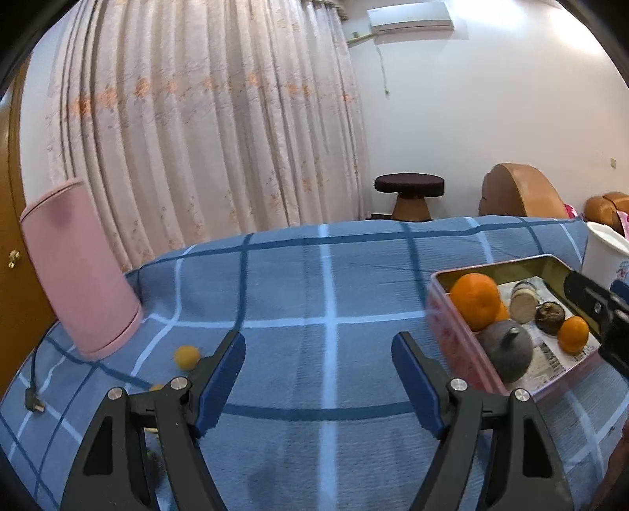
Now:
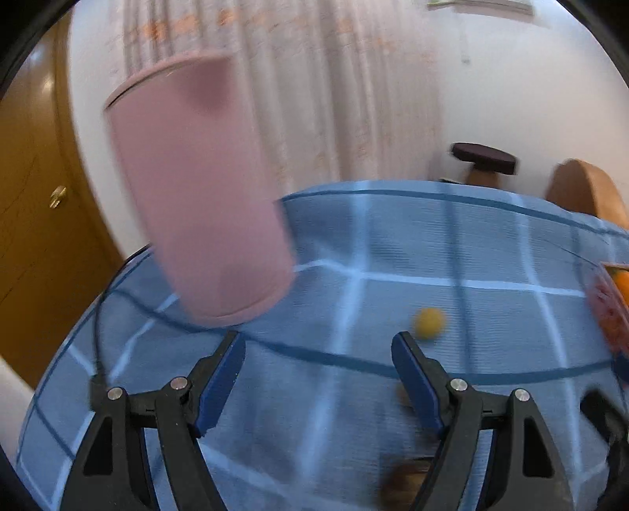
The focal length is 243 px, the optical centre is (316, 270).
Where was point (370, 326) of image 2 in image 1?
[158, 360]
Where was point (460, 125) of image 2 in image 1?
[386, 158]
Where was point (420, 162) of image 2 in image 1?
[346, 202]
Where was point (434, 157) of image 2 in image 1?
[359, 194]
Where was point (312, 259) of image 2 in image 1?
[151, 314]
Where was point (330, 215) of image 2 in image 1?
[163, 279]
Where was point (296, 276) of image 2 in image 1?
[138, 327]
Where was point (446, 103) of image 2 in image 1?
[370, 138]
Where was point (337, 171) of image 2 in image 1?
[252, 224]
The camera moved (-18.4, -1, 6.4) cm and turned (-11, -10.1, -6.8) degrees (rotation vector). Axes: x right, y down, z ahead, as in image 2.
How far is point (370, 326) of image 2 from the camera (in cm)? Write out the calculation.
In image 1: (158, 360)
Lens distortion: too large to triangulate
Depth by eye ≈ 18.8 cm
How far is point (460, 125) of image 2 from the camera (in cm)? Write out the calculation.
In image 1: (386, 158)
Lens distortion: too large to triangulate
Depth by eye ≈ 175.2 cm
